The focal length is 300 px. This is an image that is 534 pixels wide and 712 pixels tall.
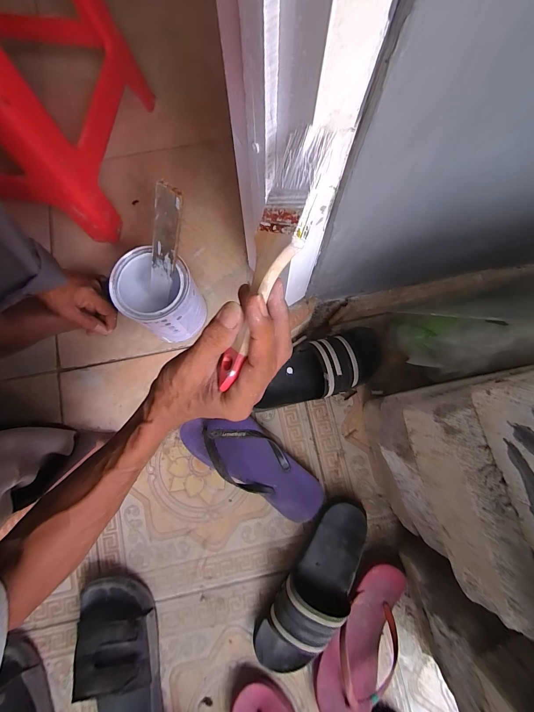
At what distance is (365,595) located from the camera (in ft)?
1.601

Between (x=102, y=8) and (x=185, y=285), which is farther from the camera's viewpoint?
(x=102, y=8)

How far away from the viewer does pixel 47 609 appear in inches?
19.39

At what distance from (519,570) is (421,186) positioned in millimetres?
340

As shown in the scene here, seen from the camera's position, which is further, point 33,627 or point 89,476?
point 33,627

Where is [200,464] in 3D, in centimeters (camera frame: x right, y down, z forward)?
(-11.6, 19.0, 53.2)

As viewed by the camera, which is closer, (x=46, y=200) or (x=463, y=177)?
(x=463, y=177)

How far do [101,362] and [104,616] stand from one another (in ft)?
1.245

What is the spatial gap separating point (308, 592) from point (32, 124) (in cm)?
72.2

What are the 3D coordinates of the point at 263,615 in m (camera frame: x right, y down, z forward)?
(-0.006, 0.407, 0.476)

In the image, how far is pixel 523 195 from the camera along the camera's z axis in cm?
35.2

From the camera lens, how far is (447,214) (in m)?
0.362

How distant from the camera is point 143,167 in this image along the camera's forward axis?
0.577 m

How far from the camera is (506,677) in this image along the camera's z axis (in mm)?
273

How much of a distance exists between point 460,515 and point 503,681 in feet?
0.488

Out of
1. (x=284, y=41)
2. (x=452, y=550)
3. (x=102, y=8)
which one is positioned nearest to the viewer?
(x=284, y=41)

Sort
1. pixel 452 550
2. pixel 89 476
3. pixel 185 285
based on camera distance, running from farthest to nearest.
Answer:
pixel 185 285 > pixel 452 550 > pixel 89 476

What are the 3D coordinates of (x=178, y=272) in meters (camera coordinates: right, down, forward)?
(-0.118, -0.111, 0.407)

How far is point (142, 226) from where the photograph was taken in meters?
0.555

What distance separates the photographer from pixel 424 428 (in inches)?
11.76

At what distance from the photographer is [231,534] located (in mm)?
512

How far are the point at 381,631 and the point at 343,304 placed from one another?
0.552 meters

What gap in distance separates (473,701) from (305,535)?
258mm
